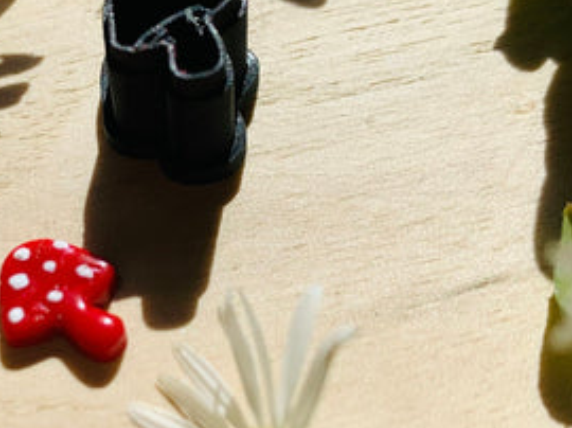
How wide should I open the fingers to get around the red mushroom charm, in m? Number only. 0.010
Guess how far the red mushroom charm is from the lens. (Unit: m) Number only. 0.189
